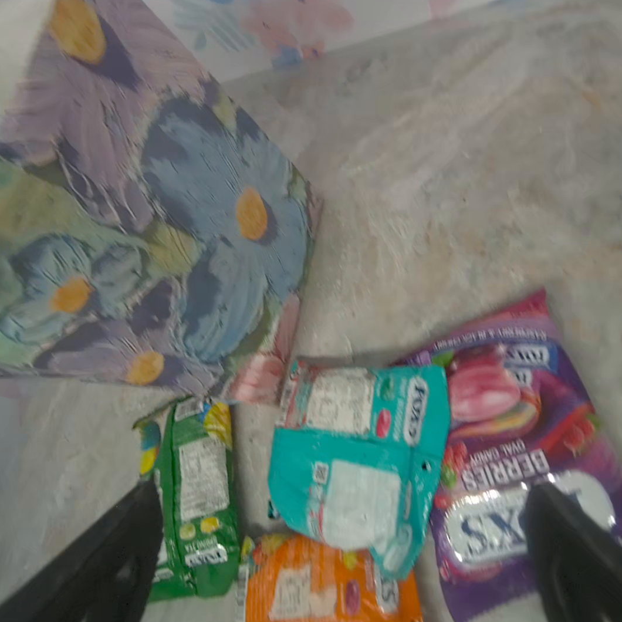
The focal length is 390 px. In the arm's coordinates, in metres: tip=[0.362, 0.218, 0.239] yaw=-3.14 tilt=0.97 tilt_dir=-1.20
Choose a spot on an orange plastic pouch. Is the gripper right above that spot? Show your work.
Orange plastic pouch: pixel (324, 591)
Where the gripper would land: (483, 477)
Error right in the image ≈ -0.120 m
Error up in the image ≈ -0.070 m
Image right, in the arm's axes = (cos(yaw), sin(yaw)) = (cos(-3.14), sin(-3.14)) = (-1.000, -0.002)
Image up, in the arm's axes = (-sin(yaw), cos(yaw)) = (0.002, -1.000)
Move = error right × image right + error up × image up = -0.120 × (-1.000, -0.002) + (-0.070) × (0.002, -1.000) = (0.120, 0.070) m
Target = tip + move = (0.362, 0.218) + (0.120, 0.070) = (0.482, 0.288) m
Length of the move = √(0.120² + 0.070²) = 0.139 m
Lined up (within 0.02 m)? 0.139 ≥ 0.02, so no
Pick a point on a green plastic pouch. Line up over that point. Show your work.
Green plastic pouch: pixel (196, 487)
Where the gripper would land: (483, 477)
Error right in the image ≈ -0.254 m
Error up in the image ≈ -0.010 m
Image right, in the arm's axes = (cos(yaw), sin(yaw)) = (cos(-3.14), sin(-3.14)) = (-1.000, -0.002)
Image up, in the arm's axes = (-sin(yaw), cos(yaw)) = (0.002, -1.000)
Move = error right × image right + error up × image up = -0.254 × (-1.000, -0.002) + (-0.010) × (0.002, -1.000) = (0.254, 0.011) m
Target = tip + move = (0.362, 0.218) + (0.254, 0.011) = (0.616, 0.229) m
Length of the move = √(0.254² + 0.011²) = 0.254 m
Lined up before moving (within 0.02 m)? 0.254 ≥ 0.02, so no
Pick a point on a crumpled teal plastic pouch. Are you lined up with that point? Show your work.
Crumpled teal plastic pouch: pixel (360, 464)
Where the gripper would land: (483, 477)
Error right in the image ≈ -0.081 m
Error up in the image ≈ 0.008 m
Image right, in the arm's axes = (cos(yaw), sin(yaw)) = (cos(-3.14), sin(-3.14)) = (-1.000, -0.002)
Image up, in the arm's axes = (-sin(yaw), cos(yaw)) = (0.002, -1.000)
Move = error right × image right + error up × image up = -0.081 × (-1.000, -0.002) + 0.008 × (0.002, -1.000) = (0.081, -0.008) m
Target = tip + move = (0.362, 0.218) + (0.081, -0.008) = (0.443, 0.210) m
Length of the move = √(0.081² + (-0.008)²) = 0.081 m
Lined up (within 0.02 m)? 0.081 ≥ 0.02, so no
